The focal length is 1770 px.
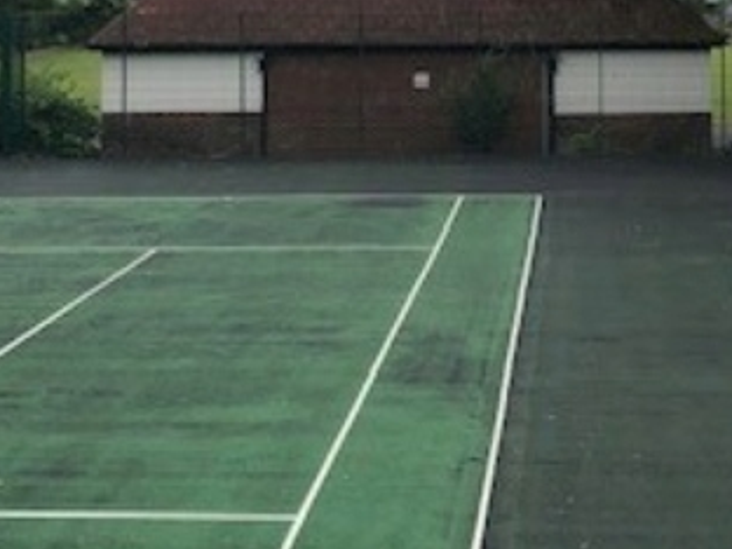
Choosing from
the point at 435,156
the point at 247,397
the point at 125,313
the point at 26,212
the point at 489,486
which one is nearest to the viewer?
the point at 489,486

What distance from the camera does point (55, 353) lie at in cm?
1583

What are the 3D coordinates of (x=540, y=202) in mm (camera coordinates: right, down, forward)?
(2590, -1060, 26156)

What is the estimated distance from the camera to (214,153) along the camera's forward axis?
34720 millimetres

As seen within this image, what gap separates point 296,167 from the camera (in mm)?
32111

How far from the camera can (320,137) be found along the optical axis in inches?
1373

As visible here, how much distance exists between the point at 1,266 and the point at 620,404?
9712 mm

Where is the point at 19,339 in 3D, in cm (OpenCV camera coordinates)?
(-317, 58, 1650)

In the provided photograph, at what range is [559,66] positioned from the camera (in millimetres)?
34307

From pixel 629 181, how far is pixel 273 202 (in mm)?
6085

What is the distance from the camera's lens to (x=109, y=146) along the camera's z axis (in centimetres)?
3476

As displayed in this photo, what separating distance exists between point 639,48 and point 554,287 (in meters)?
16.4

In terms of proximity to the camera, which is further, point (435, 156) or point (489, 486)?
point (435, 156)

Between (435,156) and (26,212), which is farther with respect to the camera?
(435,156)

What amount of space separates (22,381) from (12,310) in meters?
3.36

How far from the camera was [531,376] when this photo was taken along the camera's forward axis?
47.8 ft

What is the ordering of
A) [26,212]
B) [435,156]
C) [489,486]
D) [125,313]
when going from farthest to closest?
[435,156] → [26,212] → [125,313] → [489,486]

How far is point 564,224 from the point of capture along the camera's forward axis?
23765 mm

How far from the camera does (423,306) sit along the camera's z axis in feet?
58.7

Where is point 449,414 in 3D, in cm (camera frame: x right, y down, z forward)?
(62, 103, 1328)

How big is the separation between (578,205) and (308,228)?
14.2 feet

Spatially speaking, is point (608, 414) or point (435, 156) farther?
point (435, 156)

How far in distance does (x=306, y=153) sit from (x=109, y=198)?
7.43 metres
